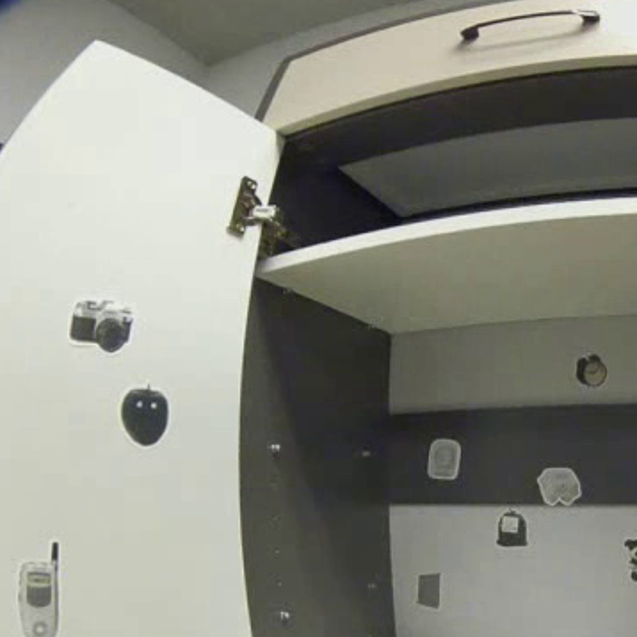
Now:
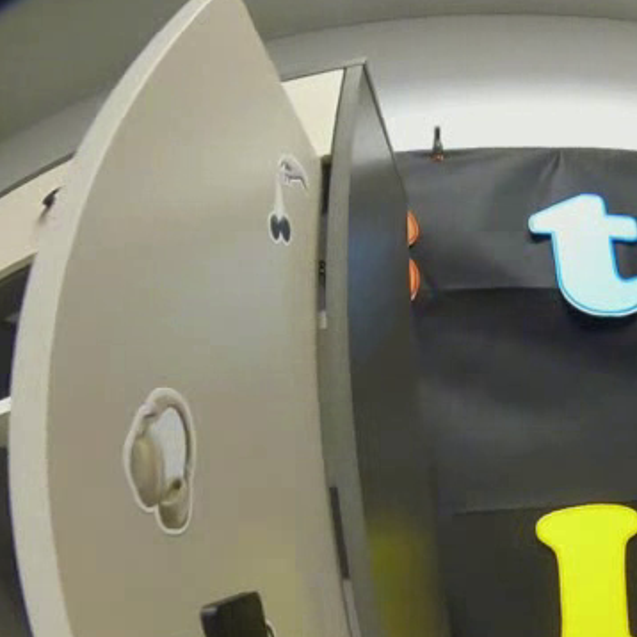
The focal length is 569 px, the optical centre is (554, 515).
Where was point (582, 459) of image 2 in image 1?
out of view
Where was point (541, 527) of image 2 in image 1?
out of view
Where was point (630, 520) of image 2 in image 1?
out of view
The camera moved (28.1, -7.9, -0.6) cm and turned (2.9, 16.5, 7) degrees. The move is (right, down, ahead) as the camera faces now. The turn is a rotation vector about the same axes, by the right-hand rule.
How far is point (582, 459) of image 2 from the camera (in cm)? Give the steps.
Match in image 1: out of view, so can't triangulate
Depth ≈ 93.8 cm
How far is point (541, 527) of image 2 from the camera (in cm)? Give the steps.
Match in image 1: out of view, so can't triangulate
Depth ≈ 93.1 cm
